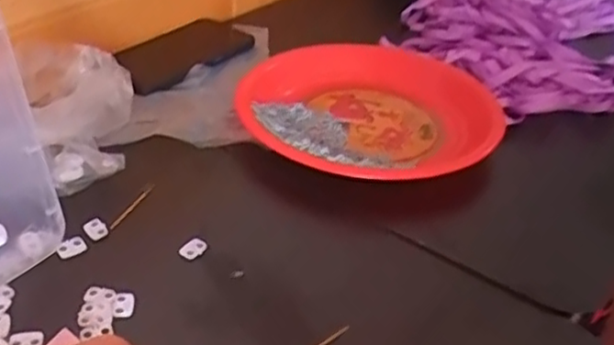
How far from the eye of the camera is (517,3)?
76.7 cm

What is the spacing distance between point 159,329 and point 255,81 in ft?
0.859

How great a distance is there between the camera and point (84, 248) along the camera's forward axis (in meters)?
0.464

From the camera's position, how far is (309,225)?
52.5 centimetres

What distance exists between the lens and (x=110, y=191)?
51.2cm

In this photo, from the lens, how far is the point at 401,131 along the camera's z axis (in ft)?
1.996

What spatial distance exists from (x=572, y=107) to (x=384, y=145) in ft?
0.710

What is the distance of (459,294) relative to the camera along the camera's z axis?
1.555 ft

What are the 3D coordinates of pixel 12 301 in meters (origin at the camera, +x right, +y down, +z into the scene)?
(-0.180, 0.079, 0.416)

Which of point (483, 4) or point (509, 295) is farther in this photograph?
point (483, 4)

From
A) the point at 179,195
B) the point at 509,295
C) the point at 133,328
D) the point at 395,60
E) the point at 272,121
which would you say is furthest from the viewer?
the point at 395,60

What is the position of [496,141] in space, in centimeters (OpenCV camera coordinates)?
(15.4, -2.5, 57.0)

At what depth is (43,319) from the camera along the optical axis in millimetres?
406

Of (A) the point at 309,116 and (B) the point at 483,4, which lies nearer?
(A) the point at 309,116

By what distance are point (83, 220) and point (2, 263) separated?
0.064 meters

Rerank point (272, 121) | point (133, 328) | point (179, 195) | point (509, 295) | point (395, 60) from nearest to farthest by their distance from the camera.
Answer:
point (133, 328) → point (509, 295) → point (179, 195) → point (272, 121) → point (395, 60)

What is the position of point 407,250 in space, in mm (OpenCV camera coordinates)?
(72, 56, 496)

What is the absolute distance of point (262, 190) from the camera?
0.543 meters

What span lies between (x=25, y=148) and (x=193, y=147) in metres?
0.168

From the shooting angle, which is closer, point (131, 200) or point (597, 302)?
point (131, 200)

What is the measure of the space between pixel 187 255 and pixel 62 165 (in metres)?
0.139

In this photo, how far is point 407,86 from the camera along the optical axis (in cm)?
67.8

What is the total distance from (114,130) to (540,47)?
0.445m
